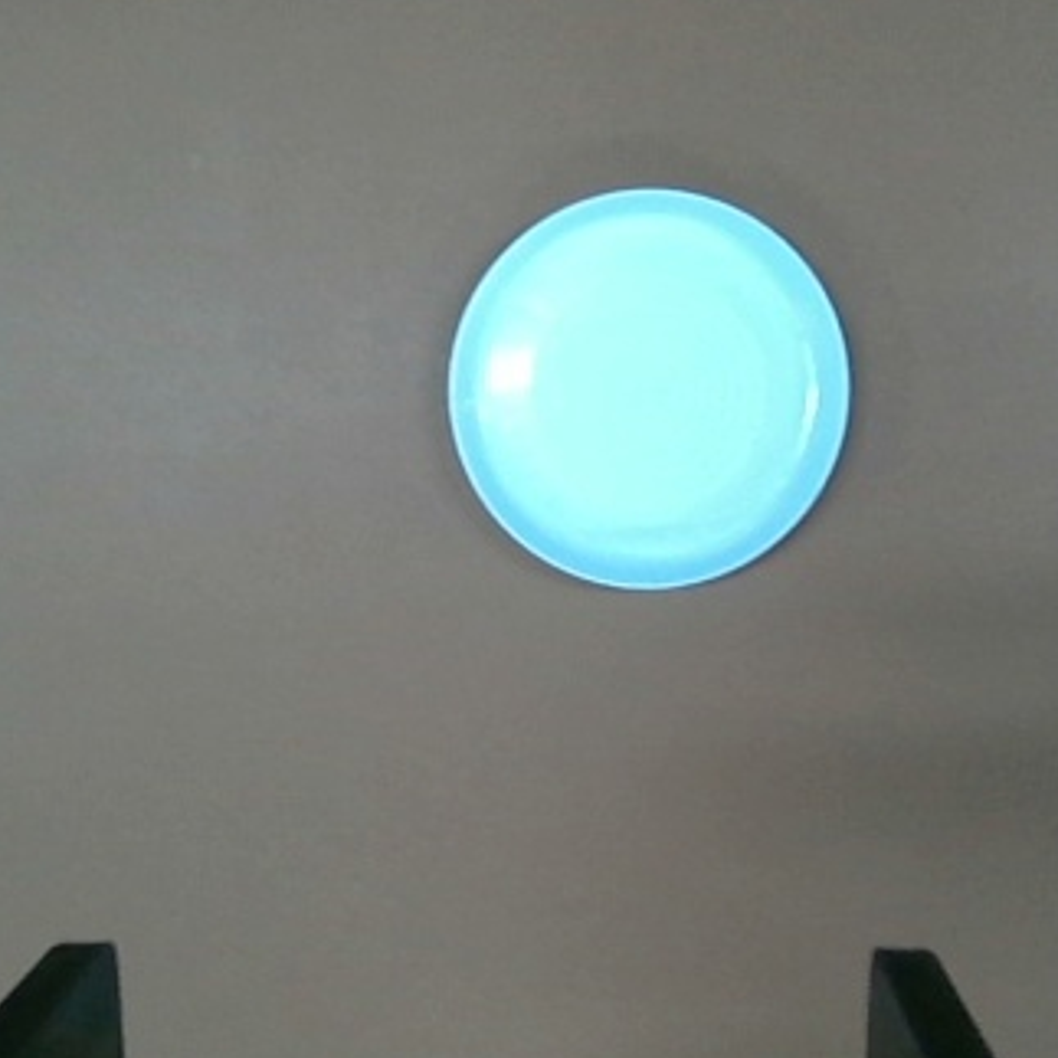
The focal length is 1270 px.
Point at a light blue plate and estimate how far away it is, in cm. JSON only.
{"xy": [646, 378], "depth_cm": 60.5}
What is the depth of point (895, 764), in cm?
61.6
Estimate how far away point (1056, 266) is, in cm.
59.6
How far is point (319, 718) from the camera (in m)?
0.632
